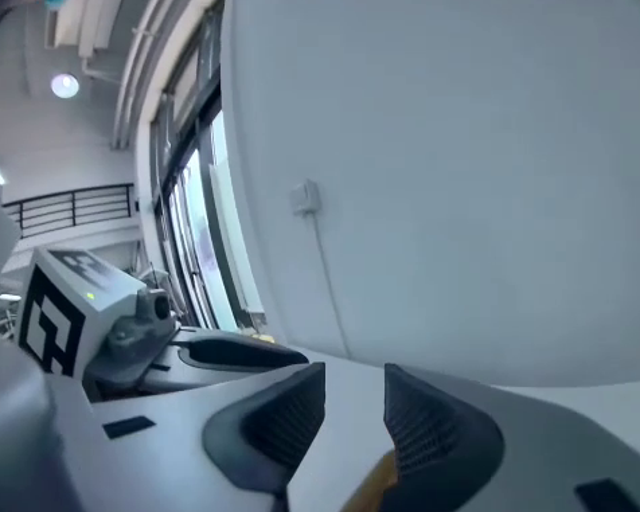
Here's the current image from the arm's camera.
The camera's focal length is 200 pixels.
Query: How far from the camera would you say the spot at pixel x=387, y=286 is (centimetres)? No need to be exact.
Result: The depth is 49 cm.
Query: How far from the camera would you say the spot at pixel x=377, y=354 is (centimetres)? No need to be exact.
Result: The depth is 54 cm.
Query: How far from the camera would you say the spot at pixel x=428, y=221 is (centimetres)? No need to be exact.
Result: The depth is 40 cm.
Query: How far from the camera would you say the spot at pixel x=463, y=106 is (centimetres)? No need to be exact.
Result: The depth is 30 cm.
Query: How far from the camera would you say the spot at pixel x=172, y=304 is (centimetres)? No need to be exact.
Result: The depth is 248 cm.
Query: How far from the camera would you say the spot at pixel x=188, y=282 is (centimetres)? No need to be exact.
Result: The depth is 241 cm.
